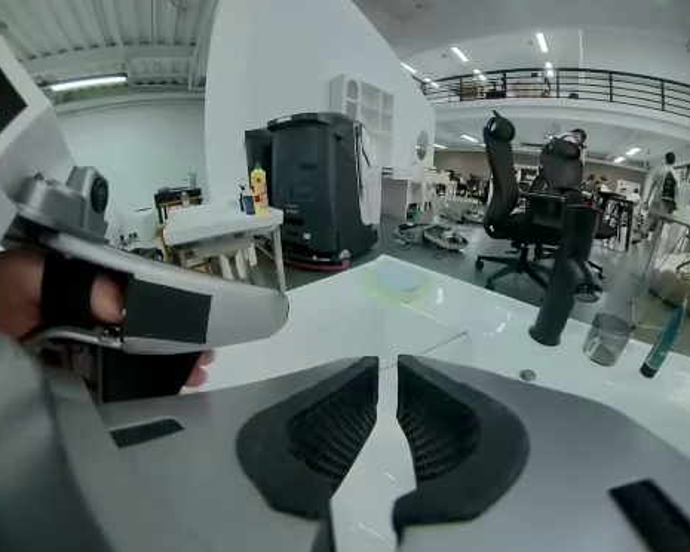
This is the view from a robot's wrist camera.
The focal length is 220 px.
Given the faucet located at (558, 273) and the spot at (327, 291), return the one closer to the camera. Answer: faucet located at (558, 273)
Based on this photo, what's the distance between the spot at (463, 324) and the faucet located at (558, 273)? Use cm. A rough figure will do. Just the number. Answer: 15
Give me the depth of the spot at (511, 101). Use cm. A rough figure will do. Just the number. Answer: 335
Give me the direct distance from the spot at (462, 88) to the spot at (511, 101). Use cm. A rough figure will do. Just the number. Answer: 160
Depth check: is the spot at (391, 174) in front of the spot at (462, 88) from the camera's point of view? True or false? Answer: True
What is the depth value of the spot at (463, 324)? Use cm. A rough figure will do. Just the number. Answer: 29
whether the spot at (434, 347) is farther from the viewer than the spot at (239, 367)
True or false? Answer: True
